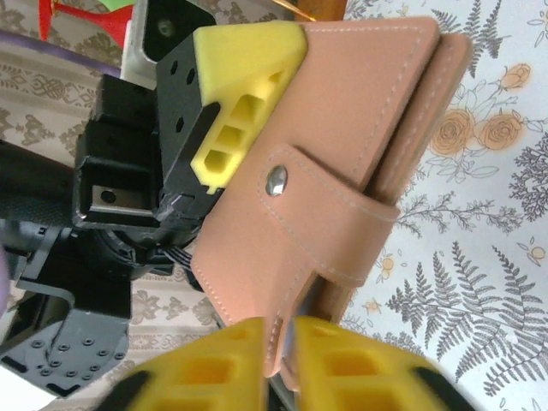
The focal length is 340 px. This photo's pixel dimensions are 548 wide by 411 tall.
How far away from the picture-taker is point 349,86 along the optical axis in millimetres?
90

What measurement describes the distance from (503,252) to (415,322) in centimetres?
9.3

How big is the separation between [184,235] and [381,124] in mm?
116

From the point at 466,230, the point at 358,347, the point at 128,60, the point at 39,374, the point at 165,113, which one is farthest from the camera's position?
the point at 466,230

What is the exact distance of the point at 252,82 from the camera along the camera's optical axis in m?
0.11

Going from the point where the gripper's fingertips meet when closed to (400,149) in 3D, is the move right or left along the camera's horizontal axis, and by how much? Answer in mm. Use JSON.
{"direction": "right", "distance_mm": 28}

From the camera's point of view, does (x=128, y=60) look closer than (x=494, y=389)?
Yes

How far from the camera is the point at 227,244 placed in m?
0.12

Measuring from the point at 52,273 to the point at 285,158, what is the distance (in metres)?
0.18

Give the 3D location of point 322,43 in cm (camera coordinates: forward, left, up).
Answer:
(10.2, -1.4, 5.0)

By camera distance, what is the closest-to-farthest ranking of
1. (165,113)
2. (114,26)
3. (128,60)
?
(165,113) < (128,60) < (114,26)

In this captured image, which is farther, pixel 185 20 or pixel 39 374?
pixel 39 374

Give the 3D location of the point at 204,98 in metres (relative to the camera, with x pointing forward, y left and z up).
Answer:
(0.104, 0.023, 0.033)

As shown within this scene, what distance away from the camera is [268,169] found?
0.344 ft

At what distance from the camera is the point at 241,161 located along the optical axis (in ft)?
0.41

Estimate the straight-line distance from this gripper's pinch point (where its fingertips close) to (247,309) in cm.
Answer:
1.6

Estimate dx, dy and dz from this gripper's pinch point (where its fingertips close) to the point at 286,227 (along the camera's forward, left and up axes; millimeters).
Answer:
(1, -2, 29)

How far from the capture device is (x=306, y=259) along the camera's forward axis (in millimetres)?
86

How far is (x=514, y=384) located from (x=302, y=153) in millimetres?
224

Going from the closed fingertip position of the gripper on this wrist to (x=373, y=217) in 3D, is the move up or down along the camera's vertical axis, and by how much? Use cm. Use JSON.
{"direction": "up", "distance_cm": 3.3}

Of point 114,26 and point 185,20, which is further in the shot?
point 114,26

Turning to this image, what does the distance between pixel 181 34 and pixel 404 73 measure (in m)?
0.14

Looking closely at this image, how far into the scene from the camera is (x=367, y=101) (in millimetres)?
84

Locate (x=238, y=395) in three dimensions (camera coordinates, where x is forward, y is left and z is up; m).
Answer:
(0.056, 0.006, -0.032)

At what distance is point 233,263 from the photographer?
0.12 m

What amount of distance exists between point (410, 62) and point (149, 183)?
110 mm

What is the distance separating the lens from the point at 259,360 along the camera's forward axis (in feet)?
0.22
